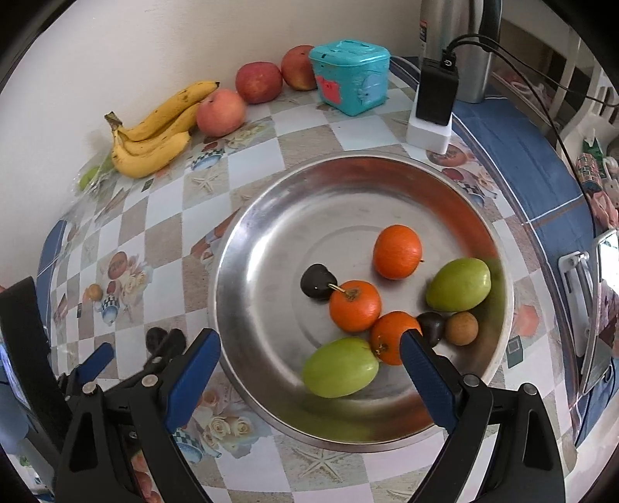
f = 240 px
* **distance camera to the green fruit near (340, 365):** 13.8cm
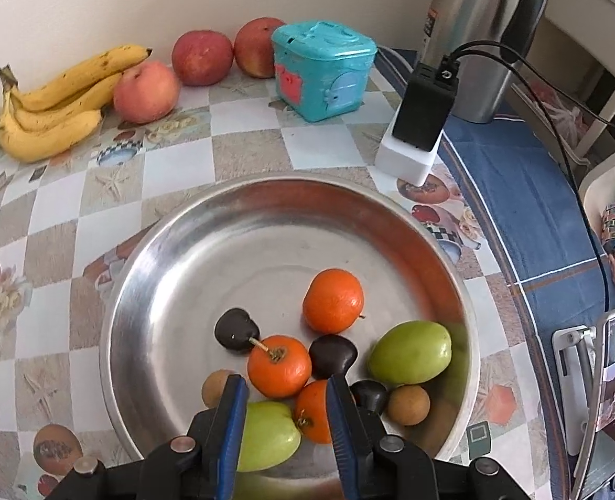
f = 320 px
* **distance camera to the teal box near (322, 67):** 25.2cm
